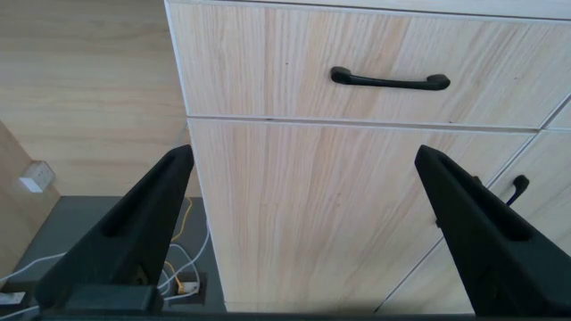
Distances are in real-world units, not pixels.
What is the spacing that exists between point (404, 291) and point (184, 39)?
701 mm

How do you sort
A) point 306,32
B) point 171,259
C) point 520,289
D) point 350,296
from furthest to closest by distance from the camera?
point 171,259 → point 350,296 → point 306,32 → point 520,289

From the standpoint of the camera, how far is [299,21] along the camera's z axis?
0.269 m

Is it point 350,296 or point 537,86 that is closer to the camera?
point 537,86

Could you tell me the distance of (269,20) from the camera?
0.875 ft

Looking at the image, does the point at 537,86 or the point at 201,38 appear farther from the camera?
the point at 537,86

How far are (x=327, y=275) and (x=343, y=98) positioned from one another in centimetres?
44.5

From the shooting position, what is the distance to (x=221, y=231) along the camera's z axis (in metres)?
0.525

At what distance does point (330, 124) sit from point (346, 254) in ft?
1.048

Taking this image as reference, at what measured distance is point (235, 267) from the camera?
632 mm

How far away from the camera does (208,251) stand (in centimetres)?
107.6

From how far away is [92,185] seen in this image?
1.177 meters

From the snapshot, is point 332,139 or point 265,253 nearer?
point 332,139

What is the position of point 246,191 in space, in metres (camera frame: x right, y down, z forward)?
(-0.060, 0.030, 0.443)

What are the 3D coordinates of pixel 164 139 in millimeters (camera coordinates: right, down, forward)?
(-406, -103, 998)

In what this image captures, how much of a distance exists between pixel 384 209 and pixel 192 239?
0.815m

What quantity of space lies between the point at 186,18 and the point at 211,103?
9.0cm

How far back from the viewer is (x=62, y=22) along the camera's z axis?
73.9 cm

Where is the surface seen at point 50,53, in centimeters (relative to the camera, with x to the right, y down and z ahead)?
(-62.3, -31.1, 79.3)

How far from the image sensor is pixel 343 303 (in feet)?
2.539

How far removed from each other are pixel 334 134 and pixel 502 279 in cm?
29.0

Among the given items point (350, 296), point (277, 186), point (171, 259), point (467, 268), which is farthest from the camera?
point (171, 259)

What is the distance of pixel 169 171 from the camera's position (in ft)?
0.368
